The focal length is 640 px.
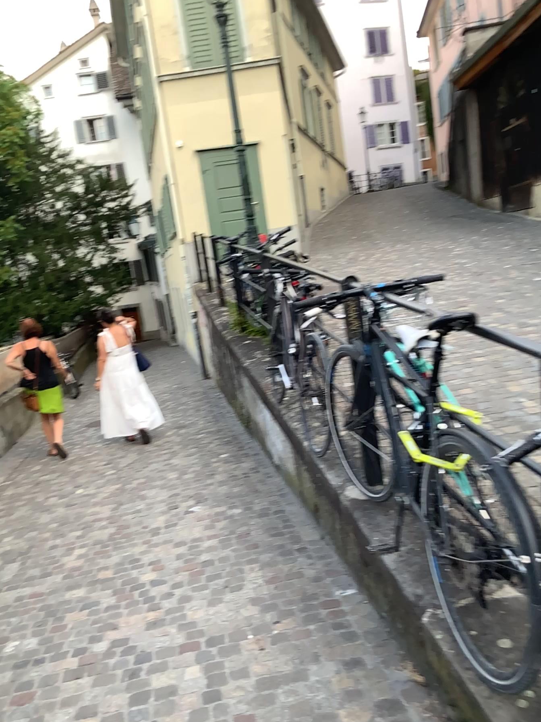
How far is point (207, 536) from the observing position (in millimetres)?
4129

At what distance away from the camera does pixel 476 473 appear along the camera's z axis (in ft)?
6.96

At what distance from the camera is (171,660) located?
2734mm

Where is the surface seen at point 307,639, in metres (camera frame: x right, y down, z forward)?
(0.16, 1.19, 2.73)

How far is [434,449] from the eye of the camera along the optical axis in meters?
2.09

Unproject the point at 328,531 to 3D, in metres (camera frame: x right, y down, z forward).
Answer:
(0.35, 1.02, 3.86)

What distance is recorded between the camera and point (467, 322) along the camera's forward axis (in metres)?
2.19

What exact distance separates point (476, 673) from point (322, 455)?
1.72 m

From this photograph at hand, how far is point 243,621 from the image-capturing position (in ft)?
9.73

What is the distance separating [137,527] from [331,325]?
240 cm

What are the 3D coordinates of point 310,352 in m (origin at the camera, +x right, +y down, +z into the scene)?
(0.21, -0.04, 3.42)

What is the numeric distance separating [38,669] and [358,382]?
1.92 metres

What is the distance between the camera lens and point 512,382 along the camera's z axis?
4319 mm

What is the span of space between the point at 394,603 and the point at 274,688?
564 mm

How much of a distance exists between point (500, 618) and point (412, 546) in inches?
17.9

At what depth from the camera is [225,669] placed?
2.60m

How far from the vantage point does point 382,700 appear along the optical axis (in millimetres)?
2266

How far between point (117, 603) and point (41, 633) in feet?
1.28
